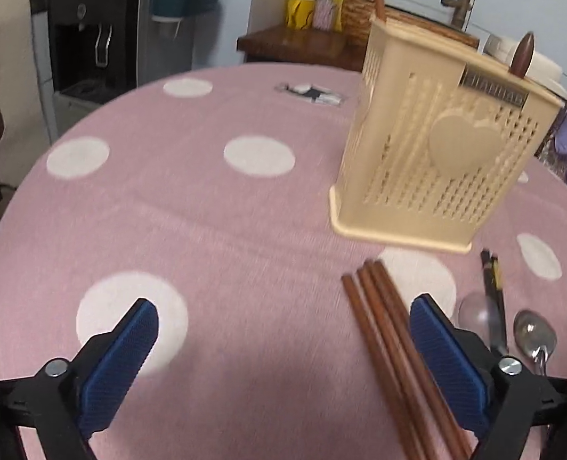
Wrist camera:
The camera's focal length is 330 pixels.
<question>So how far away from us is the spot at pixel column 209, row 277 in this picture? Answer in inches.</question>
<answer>8.0in</answer>
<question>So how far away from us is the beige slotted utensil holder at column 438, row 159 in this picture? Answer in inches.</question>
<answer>7.6in</answer>
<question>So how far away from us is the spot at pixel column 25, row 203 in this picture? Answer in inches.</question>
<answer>8.4in</answer>
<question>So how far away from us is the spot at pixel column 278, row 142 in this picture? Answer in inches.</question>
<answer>13.2in</answer>
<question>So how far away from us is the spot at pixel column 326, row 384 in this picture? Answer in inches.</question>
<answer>6.5in</answer>
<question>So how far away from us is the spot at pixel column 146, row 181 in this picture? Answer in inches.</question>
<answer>10.2in</answer>
